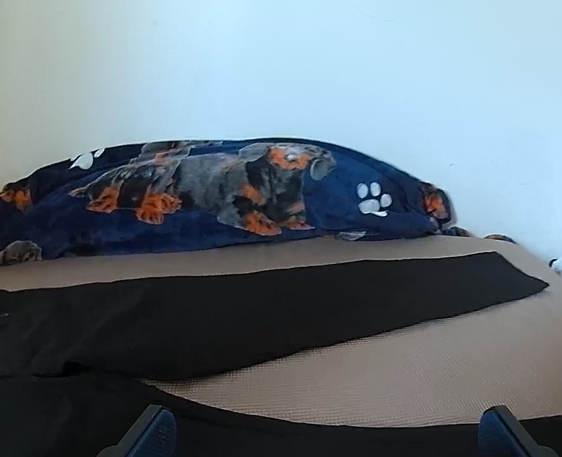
the surface at 309,74 camera depth (millimeters) = 631
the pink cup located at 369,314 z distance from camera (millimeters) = no pink cup in view
farther from lens, the mattress located at 446,375 or the surface at 341,273 = surface at 341,273
navy dog-print blanket visible = yes
